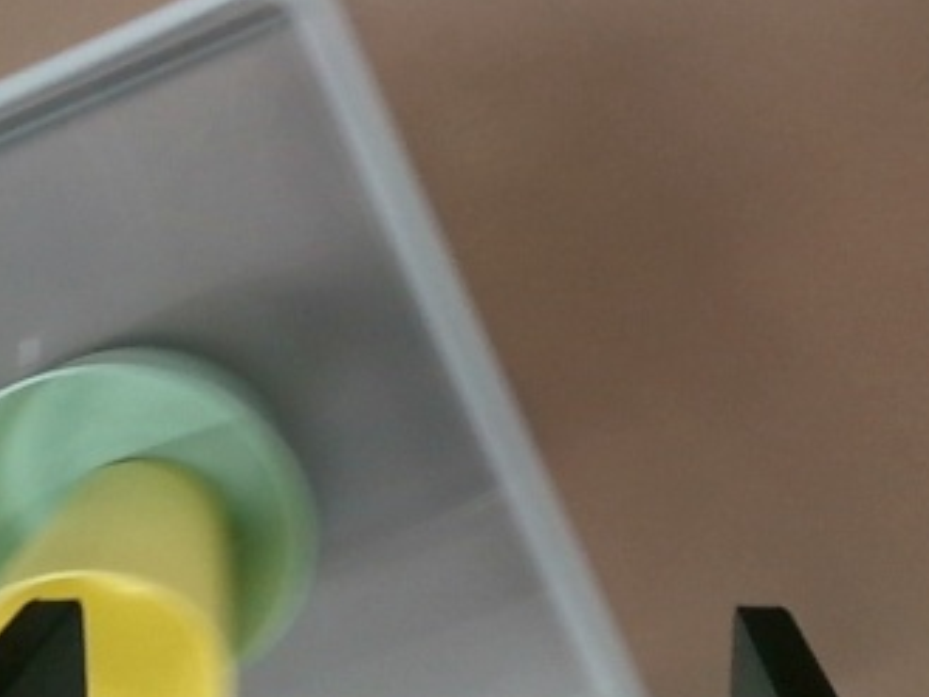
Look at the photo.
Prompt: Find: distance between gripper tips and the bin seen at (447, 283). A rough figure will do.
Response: about 22 centimeters

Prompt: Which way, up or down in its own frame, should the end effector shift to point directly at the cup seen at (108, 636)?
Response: down

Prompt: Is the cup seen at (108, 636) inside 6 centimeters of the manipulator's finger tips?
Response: nope

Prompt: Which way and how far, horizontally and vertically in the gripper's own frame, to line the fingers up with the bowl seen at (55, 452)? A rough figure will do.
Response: 13 centimeters left; 3 centimeters down

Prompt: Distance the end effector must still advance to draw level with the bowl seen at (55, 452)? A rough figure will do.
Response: about 19 centimeters

